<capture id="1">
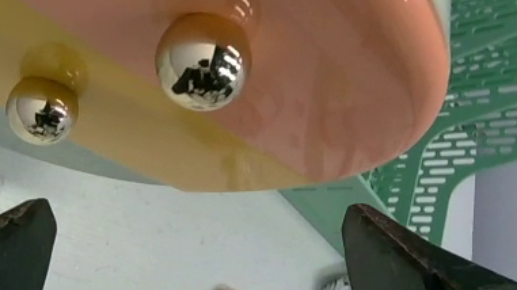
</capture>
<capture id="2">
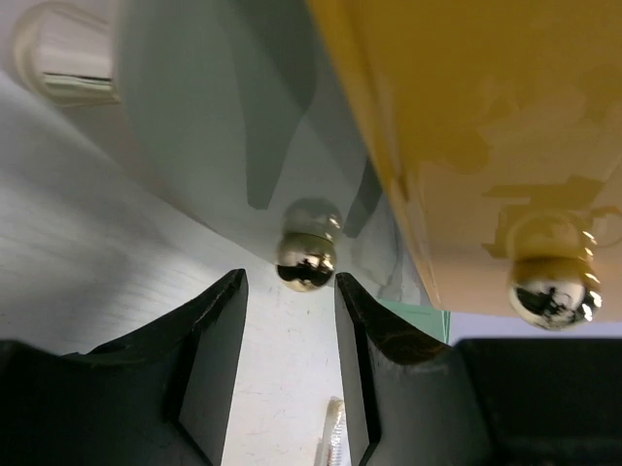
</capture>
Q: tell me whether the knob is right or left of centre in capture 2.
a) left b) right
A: b
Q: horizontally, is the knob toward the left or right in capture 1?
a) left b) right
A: a
